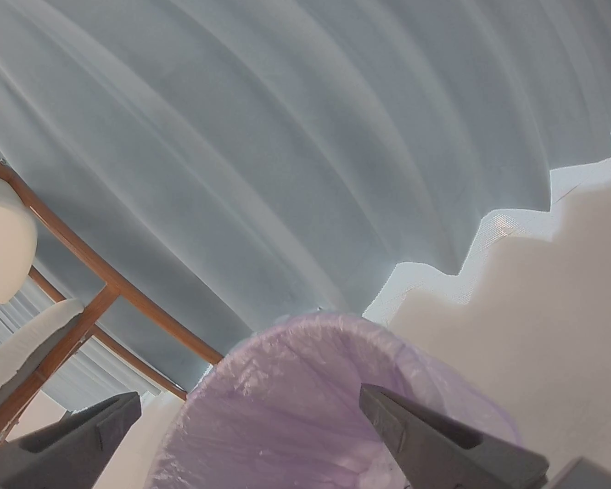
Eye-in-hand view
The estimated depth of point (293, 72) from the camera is 30 centimetres.
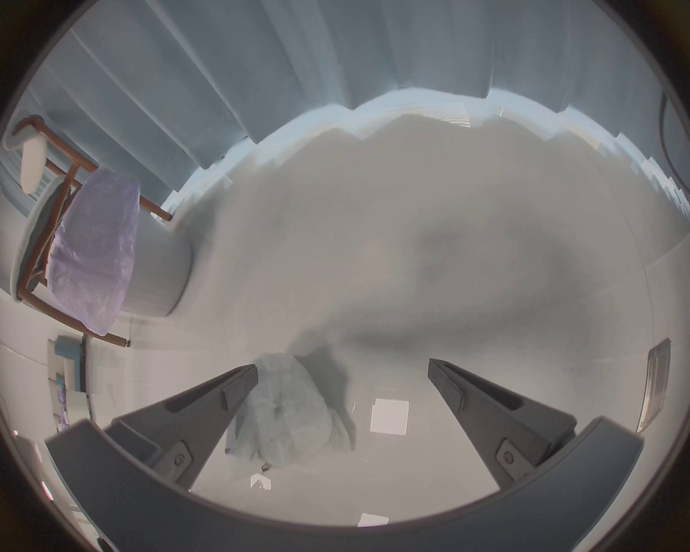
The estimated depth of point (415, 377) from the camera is 13 centimetres.
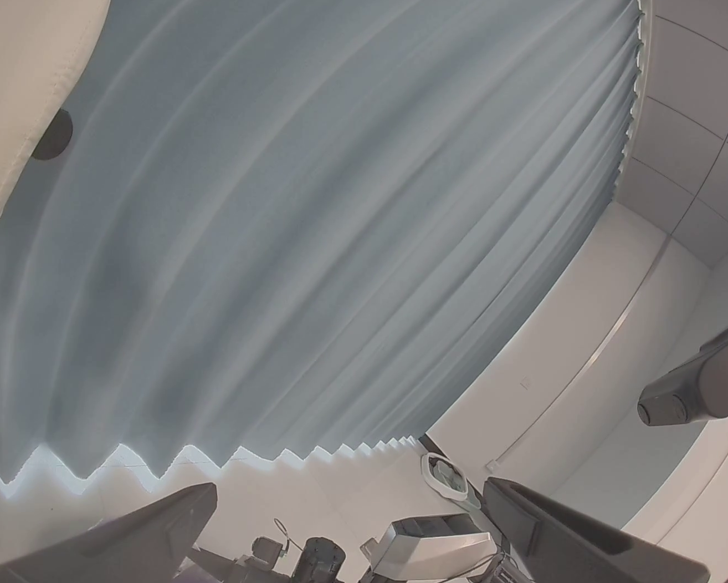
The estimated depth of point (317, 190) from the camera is 51 centimetres.
